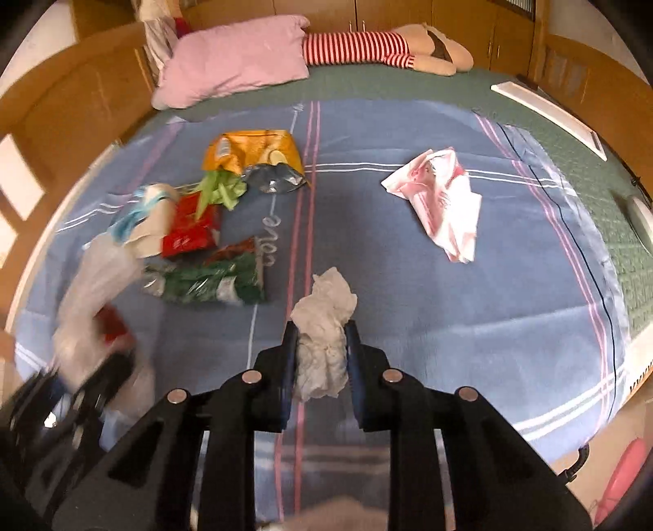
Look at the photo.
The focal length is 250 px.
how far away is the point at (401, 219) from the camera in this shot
Approximately 245 millimeters.

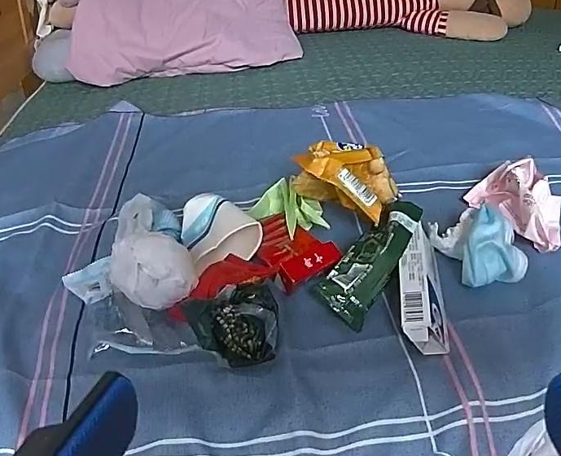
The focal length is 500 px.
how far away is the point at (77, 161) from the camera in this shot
Approximately 686 millimeters.

